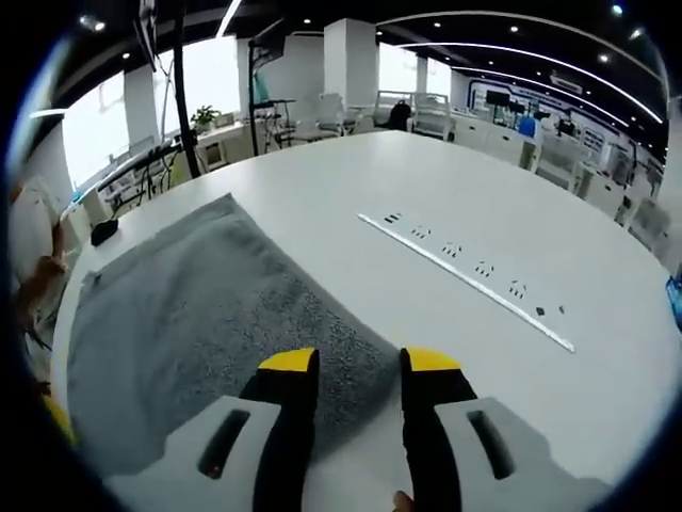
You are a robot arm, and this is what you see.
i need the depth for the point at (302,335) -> 5.8in
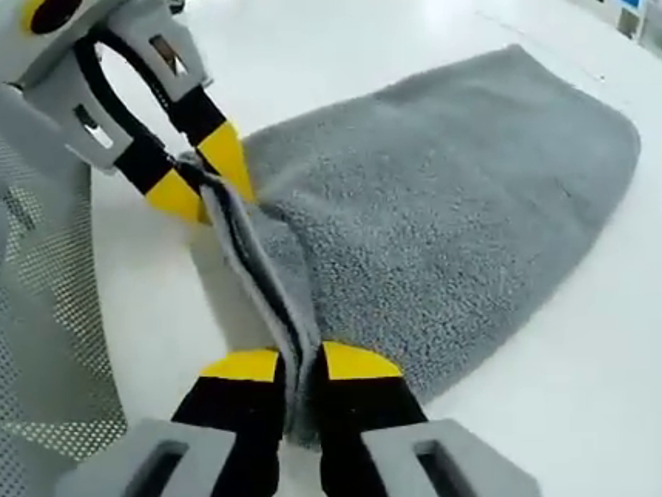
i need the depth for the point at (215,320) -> 5.9in
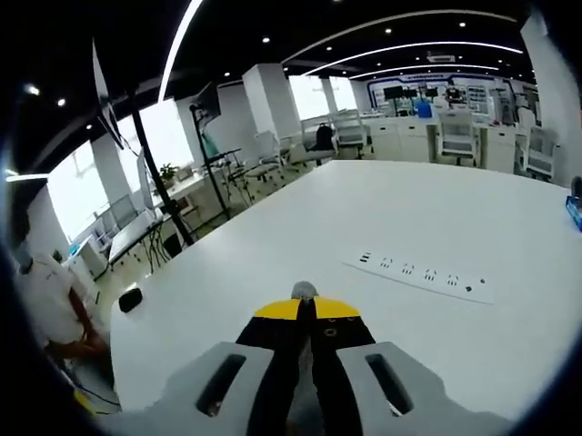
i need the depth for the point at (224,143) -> 170.0in
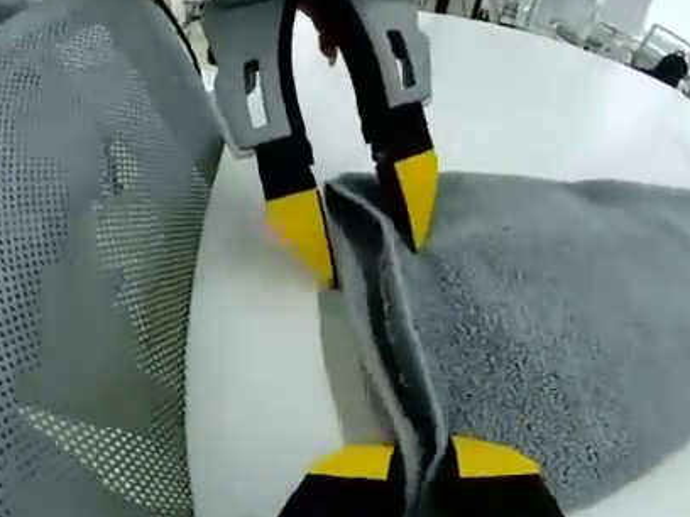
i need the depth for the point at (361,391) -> 5.2in
